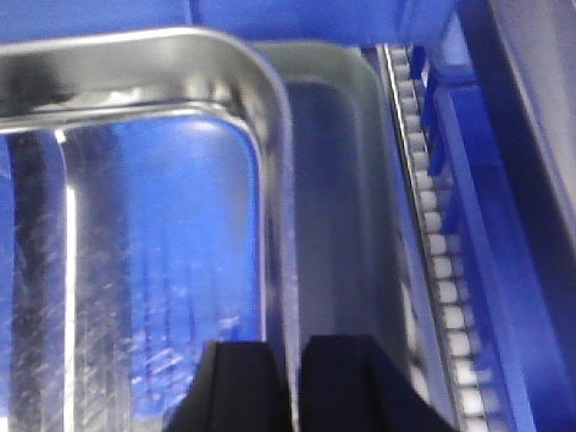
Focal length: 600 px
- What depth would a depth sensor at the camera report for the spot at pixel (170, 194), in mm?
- 293mm
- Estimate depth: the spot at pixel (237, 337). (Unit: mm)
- 279mm
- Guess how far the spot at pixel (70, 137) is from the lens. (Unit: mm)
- 289mm
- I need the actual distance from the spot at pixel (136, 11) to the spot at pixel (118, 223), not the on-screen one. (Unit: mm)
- 99mm
